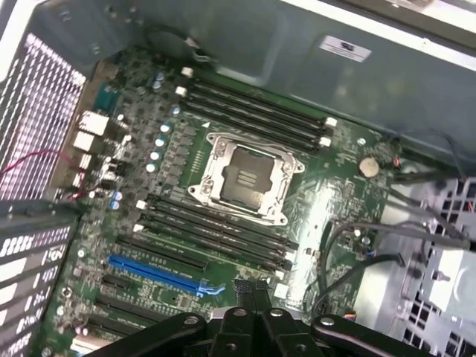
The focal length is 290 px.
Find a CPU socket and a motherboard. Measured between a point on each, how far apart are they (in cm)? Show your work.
CPU socket: pixel (248, 174), depth ≈ 29.5 cm
Motherboard: pixel (213, 181), depth ≈ 29.1 cm
Gap across the image ≈ 3.6 cm
Depth gap = 29.5 − 29.1 = 0.4 cm
Distance = √(gap across the image² + depth gap²) = √(3.6² + 0.4²) = 3.6 cm
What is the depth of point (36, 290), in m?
0.257
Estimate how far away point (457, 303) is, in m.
0.219
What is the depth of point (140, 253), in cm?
29.1
